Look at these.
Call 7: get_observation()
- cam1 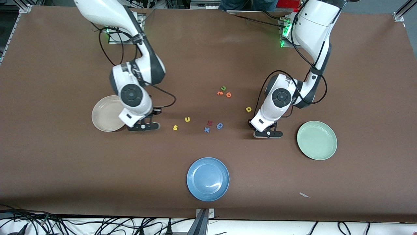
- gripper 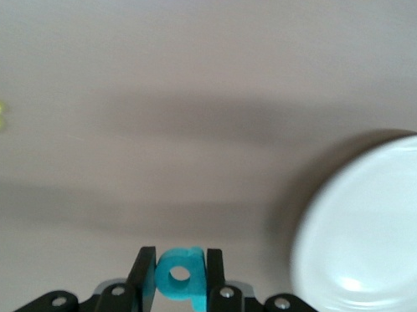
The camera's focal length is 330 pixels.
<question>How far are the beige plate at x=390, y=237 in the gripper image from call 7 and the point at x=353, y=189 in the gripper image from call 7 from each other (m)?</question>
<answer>0.065 metres</answer>
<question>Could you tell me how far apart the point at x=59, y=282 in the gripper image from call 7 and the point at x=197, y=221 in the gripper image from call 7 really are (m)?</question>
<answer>0.124 metres</answer>
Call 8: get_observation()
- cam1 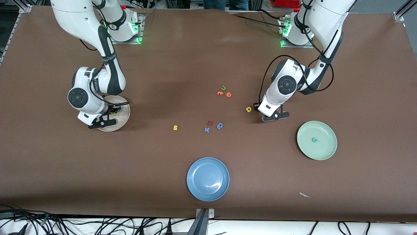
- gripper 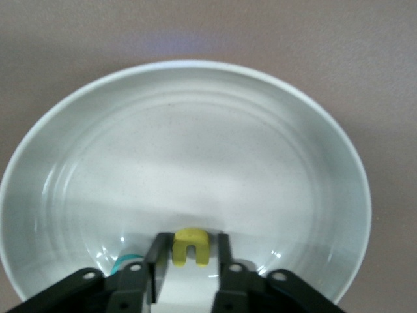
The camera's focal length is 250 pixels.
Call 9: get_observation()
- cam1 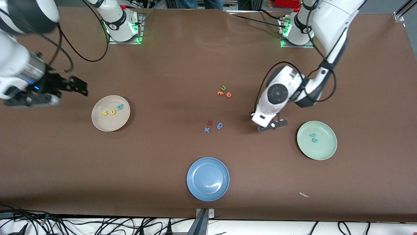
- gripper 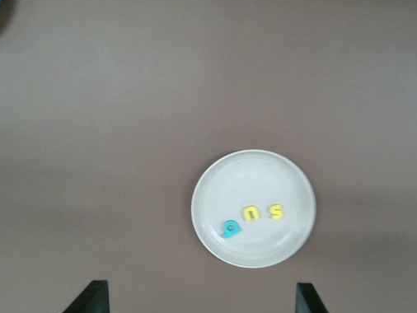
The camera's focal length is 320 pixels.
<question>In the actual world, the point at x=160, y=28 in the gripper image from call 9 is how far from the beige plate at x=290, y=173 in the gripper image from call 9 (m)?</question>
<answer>0.307 metres</answer>
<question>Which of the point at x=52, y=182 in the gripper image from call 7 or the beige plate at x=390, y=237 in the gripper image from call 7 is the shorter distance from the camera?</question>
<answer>the point at x=52, y=182 in the gripper image from call 7</answer>
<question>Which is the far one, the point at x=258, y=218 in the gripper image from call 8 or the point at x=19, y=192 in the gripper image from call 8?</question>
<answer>the point at x=258, y=218 in the gripper image from call 8</answer>
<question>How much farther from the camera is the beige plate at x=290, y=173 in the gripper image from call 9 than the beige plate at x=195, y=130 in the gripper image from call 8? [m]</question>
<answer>0.373 metres</answer>
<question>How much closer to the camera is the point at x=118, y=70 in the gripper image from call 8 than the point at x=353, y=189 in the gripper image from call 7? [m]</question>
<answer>0.141 metres</answer>
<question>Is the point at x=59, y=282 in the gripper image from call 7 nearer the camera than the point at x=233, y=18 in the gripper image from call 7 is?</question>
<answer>no</answer>
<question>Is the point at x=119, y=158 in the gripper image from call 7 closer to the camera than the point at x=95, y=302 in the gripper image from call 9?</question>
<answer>no</answer>
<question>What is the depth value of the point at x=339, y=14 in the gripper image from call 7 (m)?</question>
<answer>0.225 metres</answer>
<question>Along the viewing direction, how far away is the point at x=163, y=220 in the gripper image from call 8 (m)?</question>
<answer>0.153 metres</answer>
